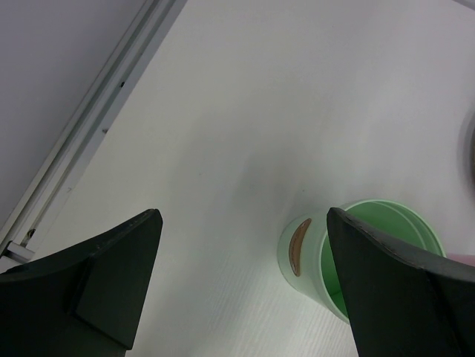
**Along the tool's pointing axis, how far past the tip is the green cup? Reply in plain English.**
3.7 centimetres more.

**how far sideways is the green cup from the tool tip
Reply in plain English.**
It comes to 5.6 centimetres right.

